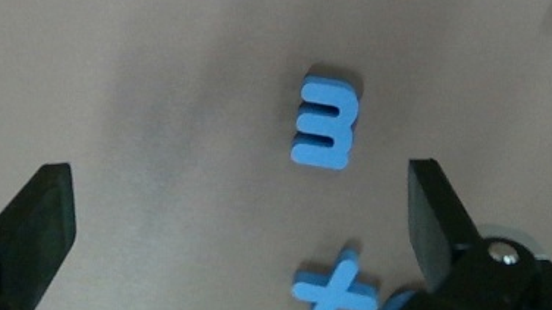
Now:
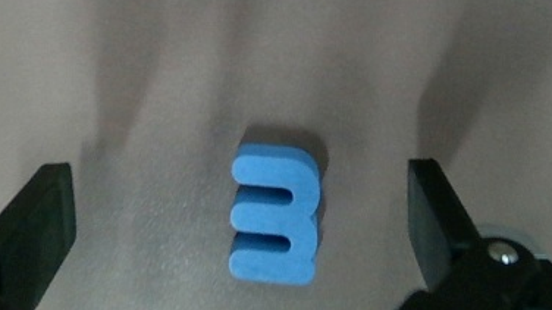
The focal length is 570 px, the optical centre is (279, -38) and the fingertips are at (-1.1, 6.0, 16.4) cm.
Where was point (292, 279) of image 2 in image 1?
[332, 165]
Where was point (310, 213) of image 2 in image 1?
[349, 124]
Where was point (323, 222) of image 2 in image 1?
[357, 131]
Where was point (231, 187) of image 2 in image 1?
[297, 102]
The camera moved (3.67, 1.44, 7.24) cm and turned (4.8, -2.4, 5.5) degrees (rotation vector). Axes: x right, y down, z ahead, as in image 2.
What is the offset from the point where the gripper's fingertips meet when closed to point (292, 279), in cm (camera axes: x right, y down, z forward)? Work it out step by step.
In image 1: (332, 165)
Lens distortion: small
Without the rotation = (332, 165) rotated by (-4.8, 2.4, -5.5) degrees = (381, 214)
Shift in x = 381 - 292 = 89 px
Pixels from centre = 381 - 279 = 102 px
Depth = (focal length * move right - pixels from centre * move ahead) / shift = (570 * 3.67 - 102 * 7.24) / 89 = (2091.9 - 738.48) / 89 = 1353.42 / 89 = 15.2 cm
Right of the camera = (x - centre x) * depth / focal length = (292 - 279) * 15.2 / 570 = 0.3 cm
Down from the camera = (y - centre y) * depth / focal length = (279 - (-38)) * 15.2 / 570 = 8.5 cm
From the fingertips = (right, down, depth) - fingertips = (0.3, 8.5, 15.2) - (-1.1, 6.0, 16.4) = (1.4, 2.5, -1.2) cm
Would closing now pinch that exact spot? no
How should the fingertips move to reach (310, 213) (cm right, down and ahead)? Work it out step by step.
In image 1: (349, 124)
Lens distortion: small
Without the rotation = (349, 124) rotated by (-4.8, 2.4, -5.5) degrees = (394, 169)
Shift in x = 394 - 310 = 84 px
Pixels from centre = 394 - 279 = 115 px
Depth = (focal length * move right - pixels from centre * move ahead) / shift = (570 * 3.67 - 115 * 7.24) / 84 = (2091.9 - 832.6) / 84 = 1259.3 / 84 = 15.0 cm
Right of the camera = (x - centre x) * depth / focal length = (310 - 279) * 15.0 / 570 = 0.8 cm
Down from the camera = (y - centre y) * depth / focal length = (213 - (-38)) * 15.0 / 570 = 6.6 cm
From the fingertips = (right, down, depth) - fingertips = (0.8, 6.6, 15.0) - (-1.1, 6.0, 16.4) = (1.9, 0.6, -1.4) cm
Would closing now pinch that exact spot? yes
